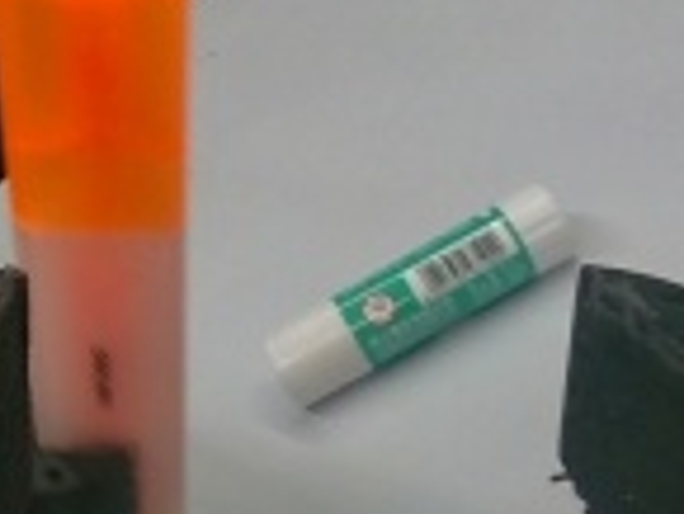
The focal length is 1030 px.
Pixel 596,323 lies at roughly 9.4cm from the camera.
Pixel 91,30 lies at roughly 11.8cm from the camera.
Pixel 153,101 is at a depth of 12.4cm.
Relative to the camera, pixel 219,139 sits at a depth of 45.6cm.
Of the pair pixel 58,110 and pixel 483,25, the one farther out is pixel 483,25.
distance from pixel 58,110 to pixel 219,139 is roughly 33.6cm
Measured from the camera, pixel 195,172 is 44.7cm away.
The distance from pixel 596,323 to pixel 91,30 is 6.5cm.
